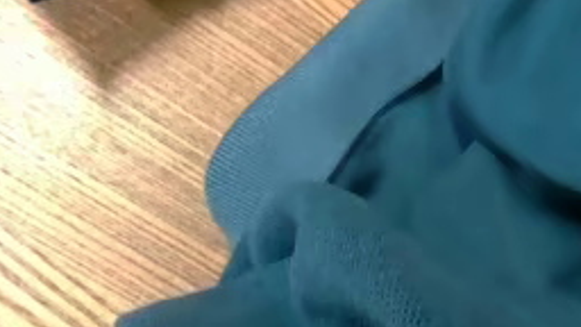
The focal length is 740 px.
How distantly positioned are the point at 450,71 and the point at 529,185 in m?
0.046

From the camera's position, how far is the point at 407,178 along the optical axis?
0.804ft

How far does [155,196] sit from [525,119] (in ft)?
0.408

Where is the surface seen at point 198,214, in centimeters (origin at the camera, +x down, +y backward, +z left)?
(1.7, -25.6, 3.0)

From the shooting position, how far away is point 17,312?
24.8cm

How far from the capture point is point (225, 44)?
0.268m

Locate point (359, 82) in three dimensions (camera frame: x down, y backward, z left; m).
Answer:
(-0.027, -0.247, -0.024)

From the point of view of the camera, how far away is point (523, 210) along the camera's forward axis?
23.4cm

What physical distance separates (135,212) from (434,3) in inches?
4.87

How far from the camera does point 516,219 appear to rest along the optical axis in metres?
0.234

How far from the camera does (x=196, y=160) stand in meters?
0.260

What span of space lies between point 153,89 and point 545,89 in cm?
13.1

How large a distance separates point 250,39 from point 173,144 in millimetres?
46

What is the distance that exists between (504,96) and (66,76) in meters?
0.145

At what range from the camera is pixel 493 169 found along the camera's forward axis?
23.5 cm

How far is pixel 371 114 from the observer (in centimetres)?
24.6

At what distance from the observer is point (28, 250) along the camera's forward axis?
0.826ft

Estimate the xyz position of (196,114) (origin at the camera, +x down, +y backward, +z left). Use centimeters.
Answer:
(-1.6, -26.2, 3.1)
